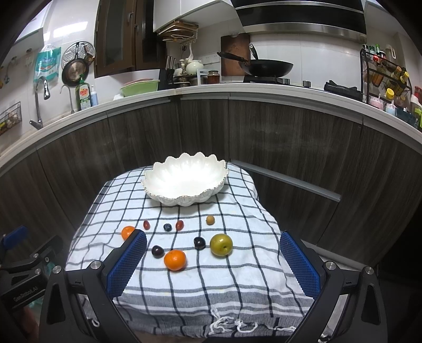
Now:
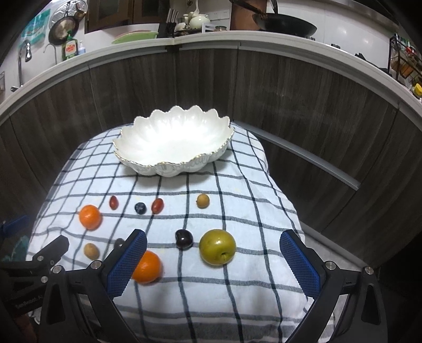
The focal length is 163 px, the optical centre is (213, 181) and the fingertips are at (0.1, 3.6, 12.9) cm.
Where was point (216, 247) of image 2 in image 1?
[220, 242]
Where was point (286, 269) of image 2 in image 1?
[268, 256]
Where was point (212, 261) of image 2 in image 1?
[218, 252]
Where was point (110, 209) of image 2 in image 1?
[144, 229]
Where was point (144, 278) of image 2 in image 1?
[175, 267]
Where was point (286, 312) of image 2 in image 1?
[271, 284]
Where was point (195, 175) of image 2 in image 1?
[203, 204]
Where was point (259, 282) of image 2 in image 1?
[249, 264]
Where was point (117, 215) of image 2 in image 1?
[150, 233]
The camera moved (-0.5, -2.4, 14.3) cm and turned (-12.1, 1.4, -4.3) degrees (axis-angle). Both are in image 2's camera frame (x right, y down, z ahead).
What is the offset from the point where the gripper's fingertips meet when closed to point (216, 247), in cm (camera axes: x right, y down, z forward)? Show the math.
Match in image 1: (220, 242)
Lens distortion: small
With the camera's turn undone = (220, 242) rotated by (12.1, -1.4, 4.3) degrees = (213, 205)
Shift in y = 205 − 247 = -42 px
Pixels from centre = 205 − 181 = 24 px
Depth = (focal length × move down − pixels from centre × move ahead) / shift = (163 × (-2.4) − 24 × 14.3) / (-42) = (-391.2 − 343.2) / (-42) = -734.4 / (-42) = 17.5 cm
Right of the camera ≈ 0.3 cm
Down from the camera ≈ 7.4 cm
Offset = (right, down, depth) − fingertips = (0.3, 7.4, 17.5) − (0.1, 3.6, 12.9) = (0.2, 3.8, 4.6) cm
Between the fingers? no
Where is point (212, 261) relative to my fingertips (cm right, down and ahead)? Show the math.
Match in image 1: (218, 252)
Lens distortion: small
With the camera's turn undone = (218, 252) rotated by (12.1, -1.4, 4.3) degrees = (210, 214)
Shift in y = 214 − 261 = -47 px
Pixels from centre = 214 − 181 = 33 px
Depth = (focal length × move down − pixels from centre × move ahead) / shift = (163 × (-2.4) − 33 × 14.3) / (-47) = (-391.2 − 471.9) / (-47) = -863.1 / (-47) = 18.4 cm
Right of the camera ≈ -0.1 cm
Down from the camera ≈ 9.8 cm
Offset = (right, down, depth) − fingertips = (-0.1, 9.8, 18.4) − (0.1, 3.6, 12.9) = (-0.2, 6.2, 5.5) cm
Between the fingers? no
